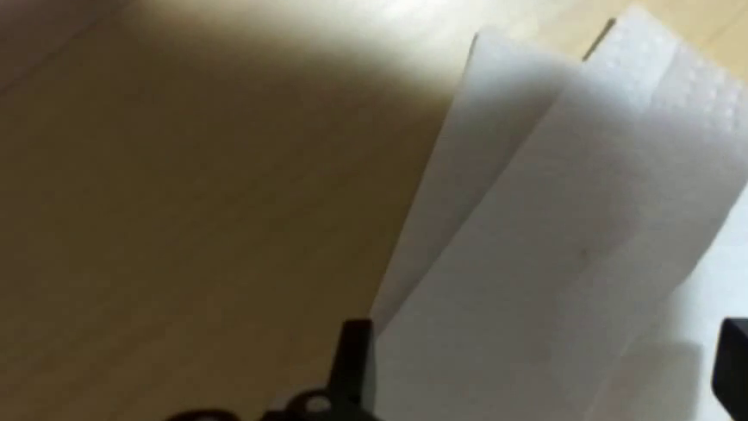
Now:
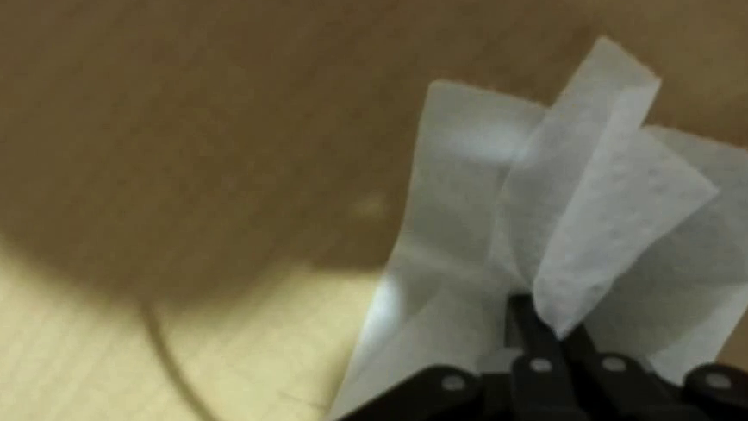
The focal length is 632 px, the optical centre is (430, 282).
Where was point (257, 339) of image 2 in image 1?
out of view
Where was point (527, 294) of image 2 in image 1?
moved
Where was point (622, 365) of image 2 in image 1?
on the gripper
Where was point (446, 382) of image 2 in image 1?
on the gripper
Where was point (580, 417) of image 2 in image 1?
on the gripper
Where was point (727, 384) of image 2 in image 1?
on the gripper
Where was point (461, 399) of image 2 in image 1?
on the gripper
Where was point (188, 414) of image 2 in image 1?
out of view
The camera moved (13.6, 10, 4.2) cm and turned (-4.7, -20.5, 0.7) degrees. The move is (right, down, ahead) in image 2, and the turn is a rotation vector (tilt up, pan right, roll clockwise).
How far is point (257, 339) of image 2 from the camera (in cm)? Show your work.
In image 1: out of view, so can't triangulate
Depth ≈ 19.8 cm
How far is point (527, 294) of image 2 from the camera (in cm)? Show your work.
In image 1: it moved, so can't triangulate
Depth ≈ 16.8 cm
